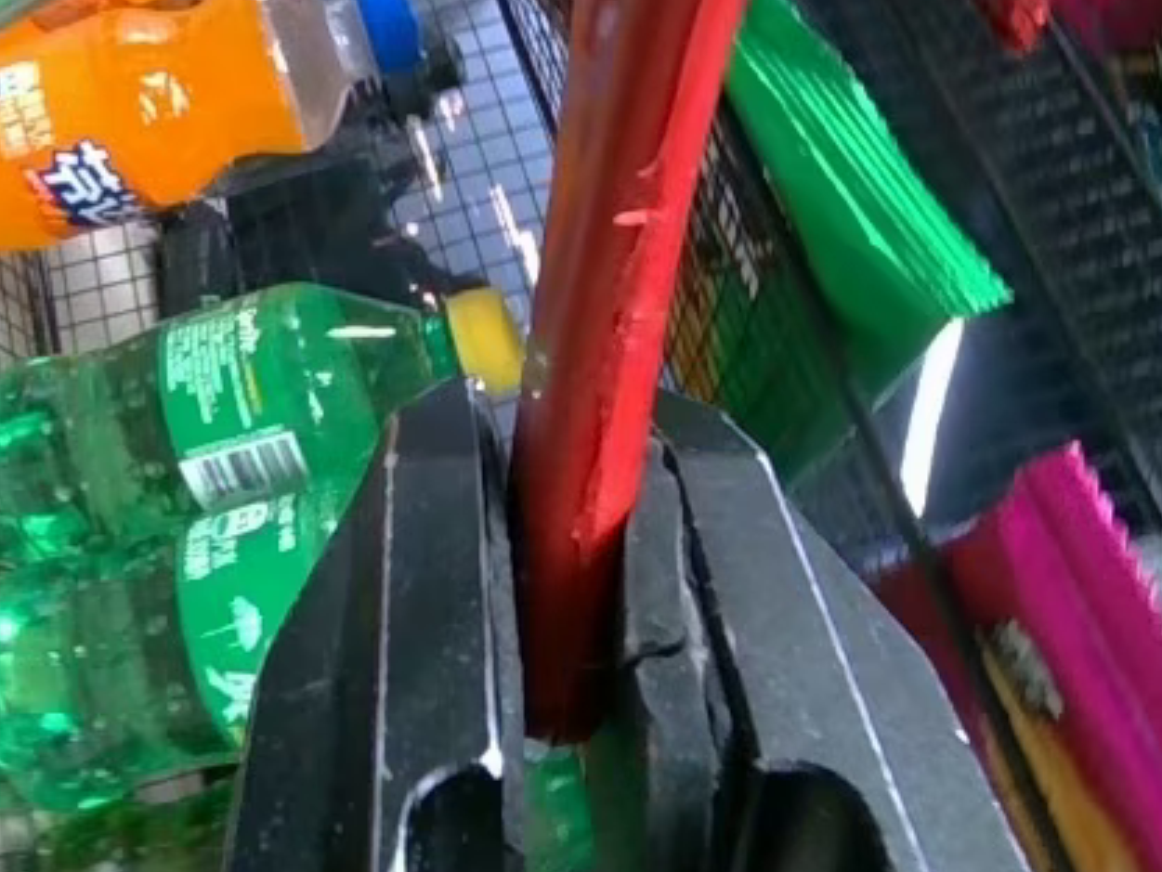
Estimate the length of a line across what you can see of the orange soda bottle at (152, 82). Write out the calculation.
True size ≈ 5.6 cm
Edge pixels: (130, 10), (188, 196)
Apparent size = √((188 − 130)² + (196 − 10)²) = 195 px
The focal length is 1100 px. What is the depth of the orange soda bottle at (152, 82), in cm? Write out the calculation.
Distance from the camera = focal length × true size / apparent size = 1100 × 5.6 / 195 = 31.6 cm
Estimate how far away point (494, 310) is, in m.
0.294
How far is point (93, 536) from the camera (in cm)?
28.5
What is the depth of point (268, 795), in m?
0.060
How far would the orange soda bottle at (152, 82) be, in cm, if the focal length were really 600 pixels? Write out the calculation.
Distance from the camera = focal length × true size / apparent size = 600 × 5.6 / 195 = 17.2 cm
